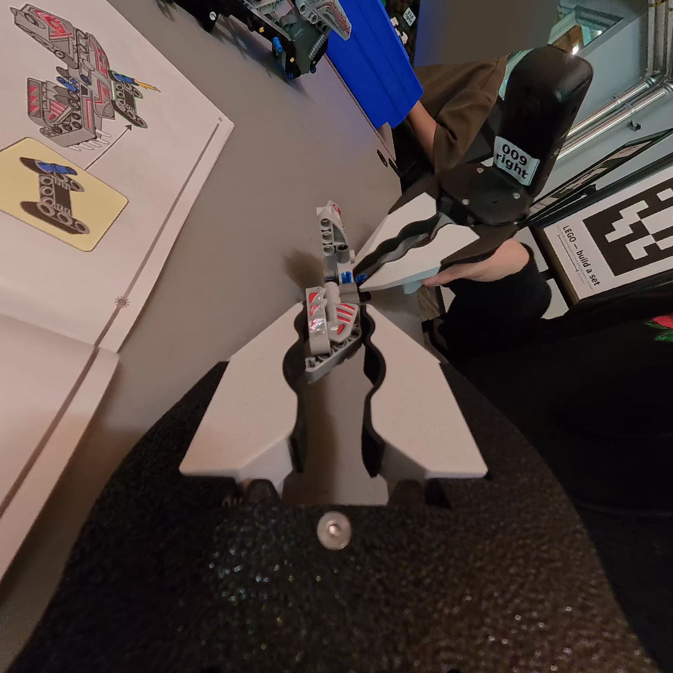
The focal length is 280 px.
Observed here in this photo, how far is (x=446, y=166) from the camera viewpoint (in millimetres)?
913

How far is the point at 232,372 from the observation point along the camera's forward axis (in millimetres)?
91

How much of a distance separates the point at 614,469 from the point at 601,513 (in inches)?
1.32

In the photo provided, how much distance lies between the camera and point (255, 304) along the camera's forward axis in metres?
0.160

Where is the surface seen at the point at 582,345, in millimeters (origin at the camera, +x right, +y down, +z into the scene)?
(237, 9, 272)

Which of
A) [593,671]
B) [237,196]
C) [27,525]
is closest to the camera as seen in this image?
[593,671]

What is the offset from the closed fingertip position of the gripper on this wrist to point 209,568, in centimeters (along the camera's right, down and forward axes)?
(-2.0, 5.2, -10.7)

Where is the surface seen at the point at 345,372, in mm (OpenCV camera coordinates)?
(6, 26, 200)

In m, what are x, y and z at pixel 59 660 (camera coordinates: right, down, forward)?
(-0.038, 0.044, 0.038)

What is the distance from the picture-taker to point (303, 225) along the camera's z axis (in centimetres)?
23.0

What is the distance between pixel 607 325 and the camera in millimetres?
286

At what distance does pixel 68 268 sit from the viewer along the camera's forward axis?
9.2 cm

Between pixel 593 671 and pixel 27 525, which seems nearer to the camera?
pixel 593 671

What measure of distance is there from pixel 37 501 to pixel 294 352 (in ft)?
0.235

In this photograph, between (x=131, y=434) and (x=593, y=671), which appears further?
(x=131, y=434)

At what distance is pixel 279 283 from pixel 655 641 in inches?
11.22

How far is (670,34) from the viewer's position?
240.3 cm

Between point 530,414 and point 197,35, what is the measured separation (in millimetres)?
405

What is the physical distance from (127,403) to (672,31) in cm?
451.4

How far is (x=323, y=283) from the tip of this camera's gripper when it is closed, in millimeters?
76

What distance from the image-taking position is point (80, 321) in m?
0.092

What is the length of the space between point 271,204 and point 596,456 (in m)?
0.302

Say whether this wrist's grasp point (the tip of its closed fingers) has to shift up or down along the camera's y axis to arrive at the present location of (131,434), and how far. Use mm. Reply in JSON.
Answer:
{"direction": "down", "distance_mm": 48}

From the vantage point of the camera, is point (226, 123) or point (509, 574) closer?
point (509, 574)

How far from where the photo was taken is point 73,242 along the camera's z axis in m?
0.096

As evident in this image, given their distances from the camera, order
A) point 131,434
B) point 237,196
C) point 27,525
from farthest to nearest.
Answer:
point 237,196 > point 131,434 > point 27,525

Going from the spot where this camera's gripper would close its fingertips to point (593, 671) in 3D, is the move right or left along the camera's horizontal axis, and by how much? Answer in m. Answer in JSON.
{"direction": "right", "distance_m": 0.033}
